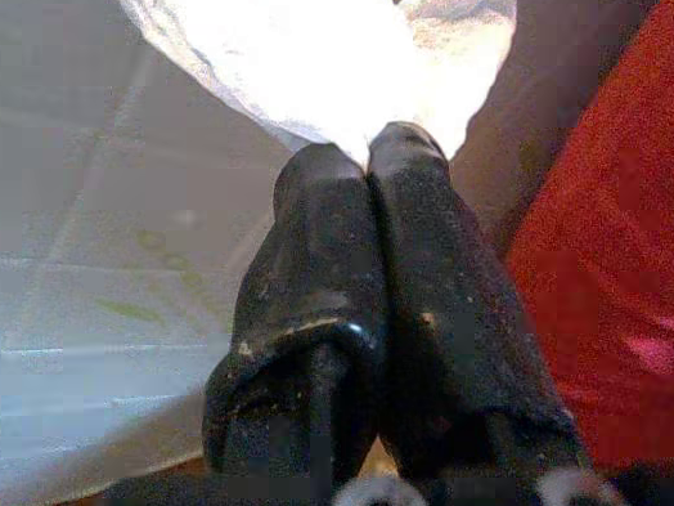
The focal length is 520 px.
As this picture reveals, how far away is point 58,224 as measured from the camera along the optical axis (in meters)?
0.23

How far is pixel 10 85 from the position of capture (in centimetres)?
16.7

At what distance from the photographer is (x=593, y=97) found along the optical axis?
0.26 metres

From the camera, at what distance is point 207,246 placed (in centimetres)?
27.7

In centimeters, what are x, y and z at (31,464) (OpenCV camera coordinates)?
(-27.3, 18.8, 47.9)

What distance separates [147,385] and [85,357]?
0.260ft

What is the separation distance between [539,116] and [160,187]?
0.623ft

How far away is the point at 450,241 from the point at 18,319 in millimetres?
286

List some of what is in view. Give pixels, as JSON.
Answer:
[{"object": "crumpled white tissue", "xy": [314, 43]}]

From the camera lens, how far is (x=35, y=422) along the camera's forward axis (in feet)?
1.32

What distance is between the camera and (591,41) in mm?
227

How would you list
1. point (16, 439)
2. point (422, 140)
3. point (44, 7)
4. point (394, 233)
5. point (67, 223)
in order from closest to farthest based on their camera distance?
point (394, 233), point (422, 140), point (44, 7), point (67, 223), point (16, 439)

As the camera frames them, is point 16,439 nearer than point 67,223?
No

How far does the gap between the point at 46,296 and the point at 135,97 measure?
0.14 metres

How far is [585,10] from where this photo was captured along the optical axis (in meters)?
0.21

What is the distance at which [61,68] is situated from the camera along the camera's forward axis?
0.549ft

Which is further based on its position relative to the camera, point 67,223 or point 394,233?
point 67,223

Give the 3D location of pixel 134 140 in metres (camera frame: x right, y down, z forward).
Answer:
(-0.079, -0.044, 0.201)
